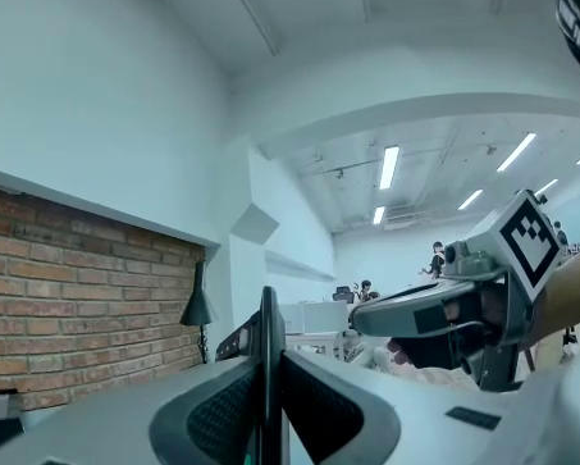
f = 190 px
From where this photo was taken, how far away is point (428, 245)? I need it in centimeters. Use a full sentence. Point (428, 245) has a depth from the camera of 487.4 centimeters.
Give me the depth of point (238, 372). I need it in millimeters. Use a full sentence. The camera is separated from point (238, 372) by 71 millimeters.
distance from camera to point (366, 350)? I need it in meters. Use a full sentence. The estimated depth of point (366, 350) from the camera is 1.928 meters.
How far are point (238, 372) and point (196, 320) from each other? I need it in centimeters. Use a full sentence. The distance of point (238, 372) from point (196, 320) is about 61.4 centimeters.
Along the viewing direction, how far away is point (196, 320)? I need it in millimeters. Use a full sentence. Point (196, 320) is at a depth of 560 millimeters.
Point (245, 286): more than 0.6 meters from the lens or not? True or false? True.
